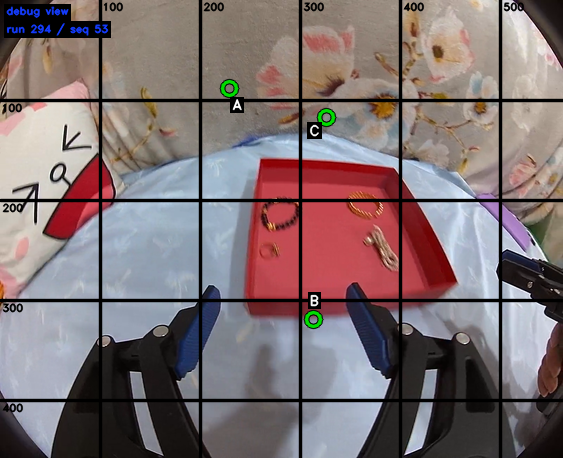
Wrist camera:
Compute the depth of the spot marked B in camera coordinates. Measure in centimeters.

21.0 cm

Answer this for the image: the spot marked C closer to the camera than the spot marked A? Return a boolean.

False

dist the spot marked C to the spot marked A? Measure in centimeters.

20.2 cm

